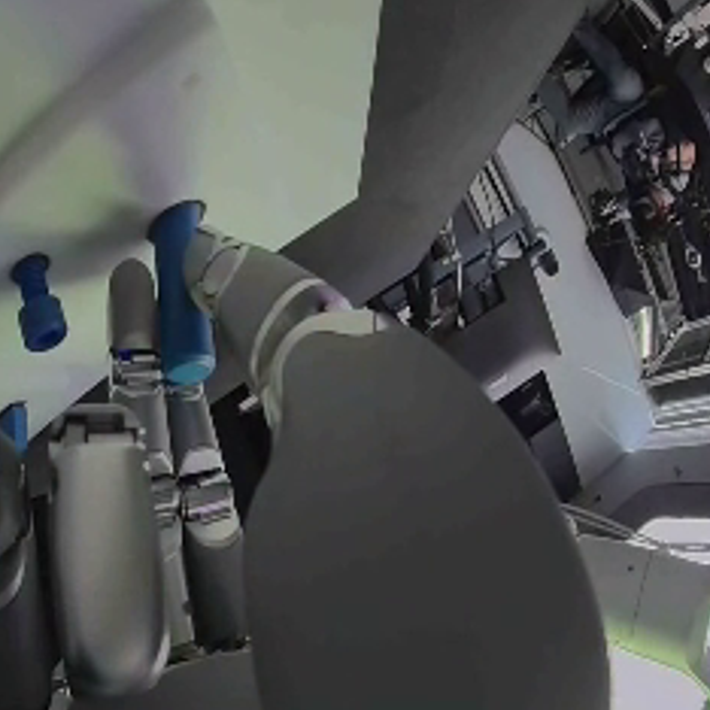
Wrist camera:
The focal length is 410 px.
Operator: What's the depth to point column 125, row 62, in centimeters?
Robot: 6.9 cm
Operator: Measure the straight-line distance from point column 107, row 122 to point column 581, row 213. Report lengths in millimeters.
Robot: 3366 mm
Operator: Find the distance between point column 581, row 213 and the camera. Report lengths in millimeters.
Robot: 2831 mm
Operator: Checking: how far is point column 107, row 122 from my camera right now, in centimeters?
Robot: 7.6 cm
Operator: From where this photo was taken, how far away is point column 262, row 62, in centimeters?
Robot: 10.1 cm
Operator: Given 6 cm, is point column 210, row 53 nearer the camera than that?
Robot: no
